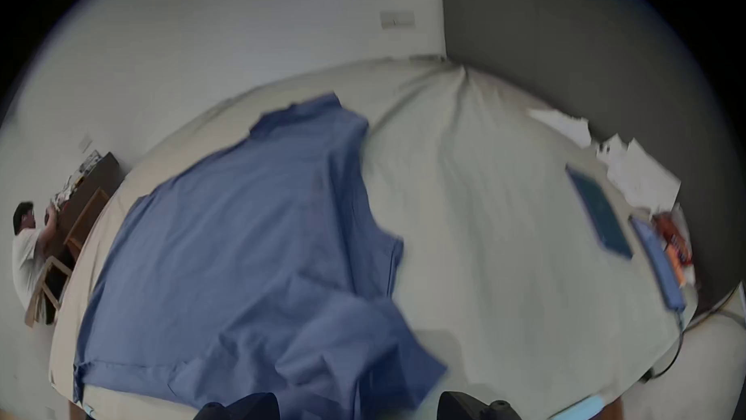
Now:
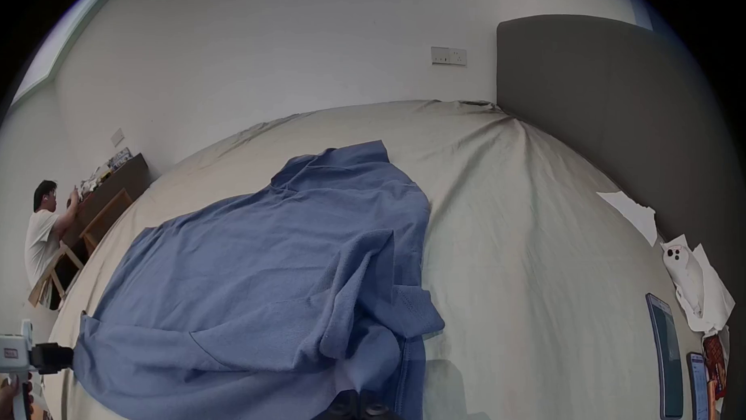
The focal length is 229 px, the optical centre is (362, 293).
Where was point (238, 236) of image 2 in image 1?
[228, 170]
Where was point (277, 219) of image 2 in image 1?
[257, 153]
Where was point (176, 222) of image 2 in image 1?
[169, 181]
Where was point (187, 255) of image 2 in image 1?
[186, 195]
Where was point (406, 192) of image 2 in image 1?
[352, 119]
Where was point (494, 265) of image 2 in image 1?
[415, 147]
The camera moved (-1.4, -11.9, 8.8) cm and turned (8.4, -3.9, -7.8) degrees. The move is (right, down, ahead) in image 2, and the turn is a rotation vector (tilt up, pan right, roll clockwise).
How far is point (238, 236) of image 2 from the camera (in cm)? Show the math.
Match in image 1: (228, 170)
Lens distortion: too large to triangulate
Depth ≈ 29.2 cm
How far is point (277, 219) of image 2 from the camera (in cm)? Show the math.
Match in image 1: (257, 153)
Lens distortion: too large to triangulate
Depth ≈ 30.1 cm
